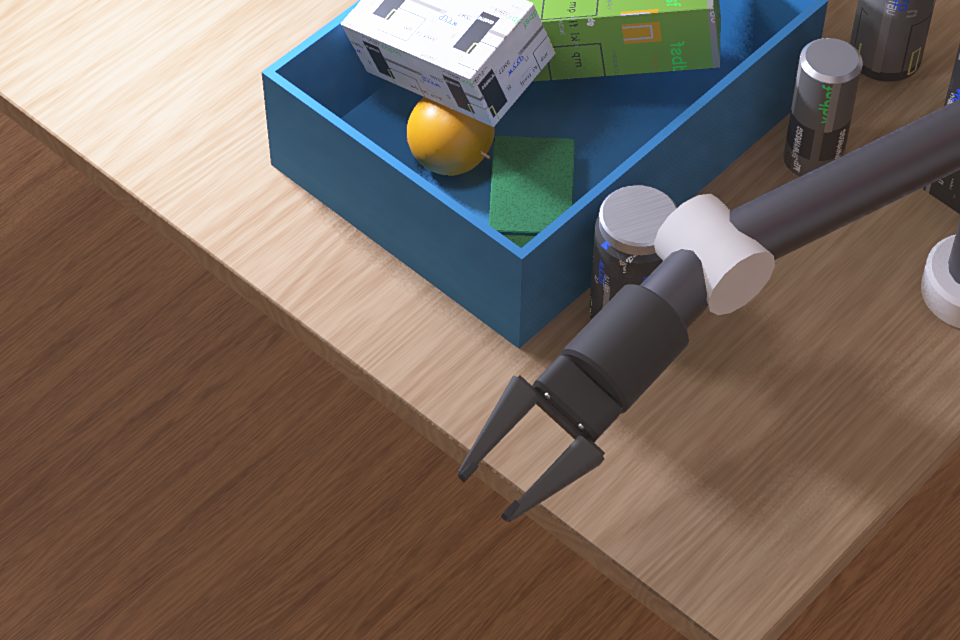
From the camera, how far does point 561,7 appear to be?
6.477 ft

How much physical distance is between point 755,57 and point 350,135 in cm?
35.6

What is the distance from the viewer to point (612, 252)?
5.905 ft

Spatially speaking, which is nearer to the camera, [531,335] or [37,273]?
[531,335]

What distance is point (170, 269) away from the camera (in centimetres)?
292.6

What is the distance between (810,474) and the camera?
181.0cm

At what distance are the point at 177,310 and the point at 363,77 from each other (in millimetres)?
926

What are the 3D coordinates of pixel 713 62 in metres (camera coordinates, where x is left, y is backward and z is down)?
(-0.206, -1.976, -0.227)

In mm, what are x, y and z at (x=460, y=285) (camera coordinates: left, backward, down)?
(16, -1891, -29)

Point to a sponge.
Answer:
(530, 185)

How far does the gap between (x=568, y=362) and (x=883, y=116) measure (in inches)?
20.37

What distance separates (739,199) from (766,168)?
0.149 ft

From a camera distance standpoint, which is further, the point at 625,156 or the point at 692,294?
the point at 625,156

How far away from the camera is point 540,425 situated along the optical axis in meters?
1.838

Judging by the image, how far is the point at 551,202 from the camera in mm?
1935

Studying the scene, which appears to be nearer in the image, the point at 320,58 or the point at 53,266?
the point at 320,58

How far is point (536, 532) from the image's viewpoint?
2.685 meters

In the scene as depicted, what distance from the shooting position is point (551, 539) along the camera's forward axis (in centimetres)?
267.9
